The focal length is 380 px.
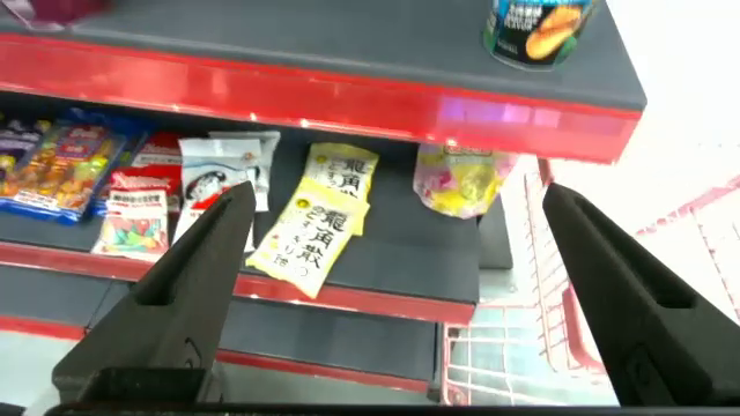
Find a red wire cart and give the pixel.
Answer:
[555, 335]

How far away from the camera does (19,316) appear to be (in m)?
0.95

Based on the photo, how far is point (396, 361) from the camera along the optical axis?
0.93m

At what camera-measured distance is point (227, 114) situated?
27.6 centimetres

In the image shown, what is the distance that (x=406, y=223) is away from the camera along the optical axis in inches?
26.91

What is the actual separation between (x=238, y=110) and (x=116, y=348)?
23.6 centimetres

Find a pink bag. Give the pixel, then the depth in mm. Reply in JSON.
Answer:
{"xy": [464, 179], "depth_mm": 615}

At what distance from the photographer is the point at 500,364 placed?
1.02 meters

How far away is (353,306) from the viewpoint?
626mm

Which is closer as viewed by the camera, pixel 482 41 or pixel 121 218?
pixel 482 41

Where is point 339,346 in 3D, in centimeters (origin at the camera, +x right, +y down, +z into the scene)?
(-7.0, 33.3, 94.3)

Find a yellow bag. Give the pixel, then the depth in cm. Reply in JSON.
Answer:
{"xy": [324, 220], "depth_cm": 65.4}

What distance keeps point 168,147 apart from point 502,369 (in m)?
0.96

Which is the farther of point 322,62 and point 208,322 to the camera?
point 322,62

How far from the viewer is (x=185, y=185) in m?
0.64

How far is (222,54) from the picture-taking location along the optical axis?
0.26 meters

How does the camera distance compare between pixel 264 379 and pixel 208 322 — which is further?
pixel 264 379

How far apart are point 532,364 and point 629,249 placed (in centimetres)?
110.0

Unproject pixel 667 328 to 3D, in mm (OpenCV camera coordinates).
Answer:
(55, 21, 69)
